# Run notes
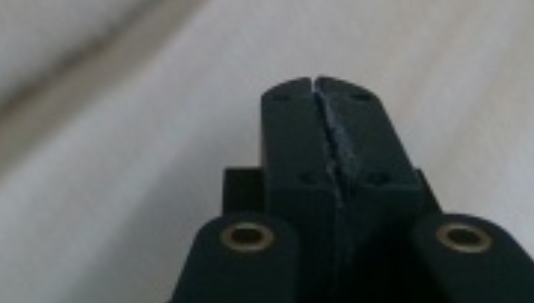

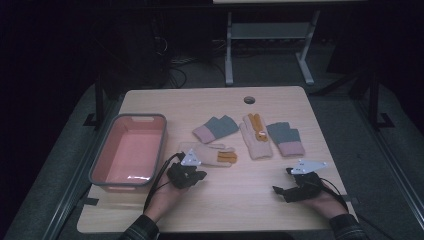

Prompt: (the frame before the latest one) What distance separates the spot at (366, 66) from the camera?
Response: 13.9cm

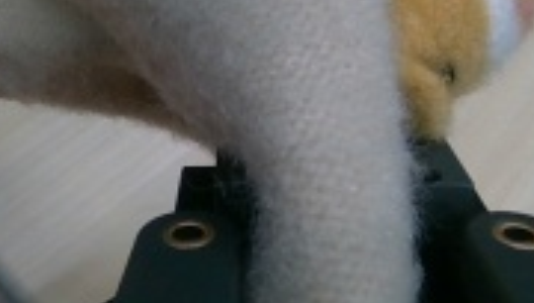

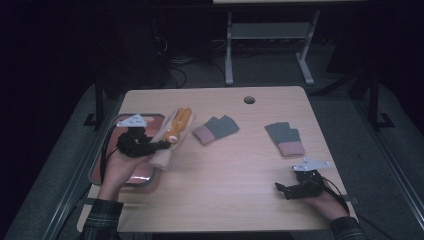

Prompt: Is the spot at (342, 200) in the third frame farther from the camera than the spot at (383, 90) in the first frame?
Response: no

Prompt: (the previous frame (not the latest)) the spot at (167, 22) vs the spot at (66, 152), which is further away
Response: the spot at (66, 152)

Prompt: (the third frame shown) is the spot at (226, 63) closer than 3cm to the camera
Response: no

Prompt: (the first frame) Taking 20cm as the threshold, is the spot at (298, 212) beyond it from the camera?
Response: no

